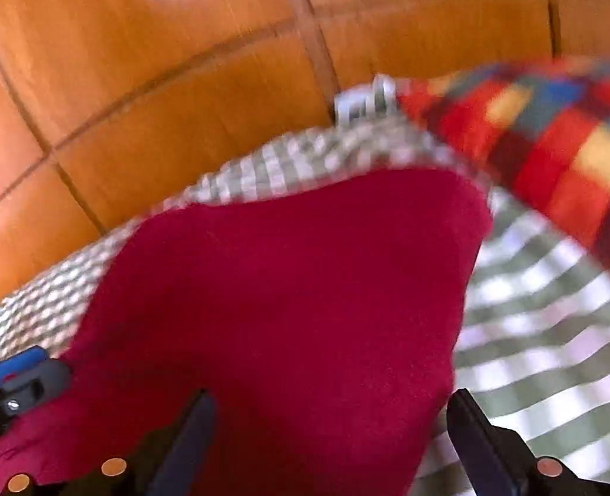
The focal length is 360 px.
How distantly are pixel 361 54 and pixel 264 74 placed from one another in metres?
0.127

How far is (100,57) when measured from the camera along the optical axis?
0.359 meters

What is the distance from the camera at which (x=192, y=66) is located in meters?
0.399

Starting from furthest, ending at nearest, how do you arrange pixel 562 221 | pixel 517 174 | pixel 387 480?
pixel 517 174
pixel 562 221
pixel 387 480

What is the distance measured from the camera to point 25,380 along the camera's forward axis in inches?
5.17

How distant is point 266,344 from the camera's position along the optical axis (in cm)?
14.0

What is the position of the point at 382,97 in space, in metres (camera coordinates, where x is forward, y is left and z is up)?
(0.413, -0.090, 0.187)

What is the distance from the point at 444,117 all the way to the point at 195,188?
0.951ft

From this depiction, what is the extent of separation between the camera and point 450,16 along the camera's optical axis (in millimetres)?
405

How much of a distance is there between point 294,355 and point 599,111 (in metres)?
0.281

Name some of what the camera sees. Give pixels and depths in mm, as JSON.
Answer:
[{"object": "wooden wardrobe", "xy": [156, 85], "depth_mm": 401}]

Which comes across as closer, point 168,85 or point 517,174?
point 517,174

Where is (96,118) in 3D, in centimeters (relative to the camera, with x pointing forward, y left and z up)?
(40.3, 27.4, 17.9)

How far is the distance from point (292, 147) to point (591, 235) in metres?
0.321

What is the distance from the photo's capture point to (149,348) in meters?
0.156

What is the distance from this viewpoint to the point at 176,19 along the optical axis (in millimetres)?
358

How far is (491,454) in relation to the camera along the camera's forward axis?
6.9 cm
